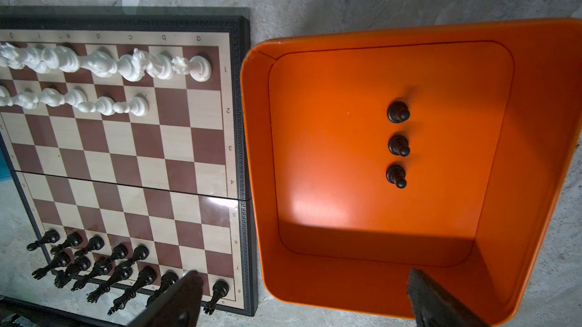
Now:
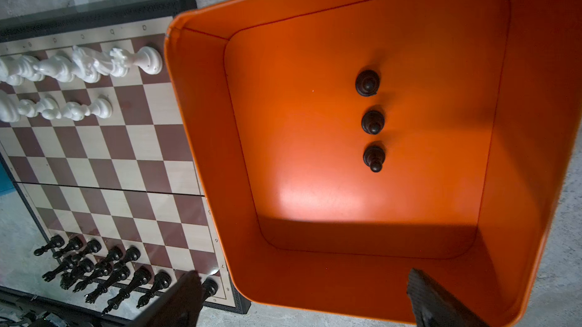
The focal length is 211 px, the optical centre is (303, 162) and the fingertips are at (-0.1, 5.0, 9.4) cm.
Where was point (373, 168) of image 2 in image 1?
[399, 184]
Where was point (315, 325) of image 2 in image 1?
out of view
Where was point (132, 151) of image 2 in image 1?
[162, 150]
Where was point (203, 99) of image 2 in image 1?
[256, 112]
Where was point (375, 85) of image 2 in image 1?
[405, 115]
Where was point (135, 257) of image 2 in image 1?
[143, 256]
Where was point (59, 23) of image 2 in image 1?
[107, 21]
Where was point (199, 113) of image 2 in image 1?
[255, 125]
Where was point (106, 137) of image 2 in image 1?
[136, 134]
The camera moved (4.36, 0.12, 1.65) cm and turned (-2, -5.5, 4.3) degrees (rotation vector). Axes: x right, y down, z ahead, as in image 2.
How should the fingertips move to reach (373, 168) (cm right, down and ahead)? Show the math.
Match in image 1: (399, 184)
Lens distortion: small
With the camera's turn undone = (399, 184) rotated by (2, 5.5, -4.3) degrees = (426, 169)
Disparity in x = 426 - 373 = 53 px
Pixels from centre = 426 - 303 = 123 px
Depth = (focal length · move right - pixels from centre · move ahead) / disparity = (211 · 4.36 - 123 · 1.65) / 53 = (919.96 - 202.95) / 53 = 717.01 / 53 = 13.5 cm
Right of the camera = (x - centre x) · depth / focal length = (373 - 303) · 13.5 / 211 = 4.5 cm
Down from the camera = (y - centre y) · depth / focal length = (168 - 162) · 13.5 / 211 = 0.4 cm
From the fingertips = (right, down, depth) - fingertips = (4.5, 0.4, 13.5) - (-0.1, 5.0, 9.4) = (4.6, -4.6, 4.1) cm
Between the fingers? no
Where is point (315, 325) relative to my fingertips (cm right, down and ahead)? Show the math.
Match in image 1: out of view, so can't triangulate
Depth by eye ≈ 24.4 cm
Right of the camera ≈ 1.3 cm
Down from the camera ≈ 17.7 cm
From the fingertips = (right, down, depth) - fingertips = (1.3, 17.7, 24.4) - (-0.1, 5.0, 9.4) = (1.4, 12.7, 15.0) cm
Between the fingers? no
